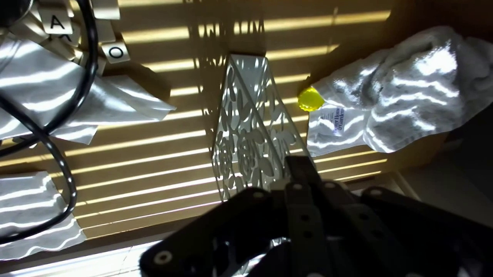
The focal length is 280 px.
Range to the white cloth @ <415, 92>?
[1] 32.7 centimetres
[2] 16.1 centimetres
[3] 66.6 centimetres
1

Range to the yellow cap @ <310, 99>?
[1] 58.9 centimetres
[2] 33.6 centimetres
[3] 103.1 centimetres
2

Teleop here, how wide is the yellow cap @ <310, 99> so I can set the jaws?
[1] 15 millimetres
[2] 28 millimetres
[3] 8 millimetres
2

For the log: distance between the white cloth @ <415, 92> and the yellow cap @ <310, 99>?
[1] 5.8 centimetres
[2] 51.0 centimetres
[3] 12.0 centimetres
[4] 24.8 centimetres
3

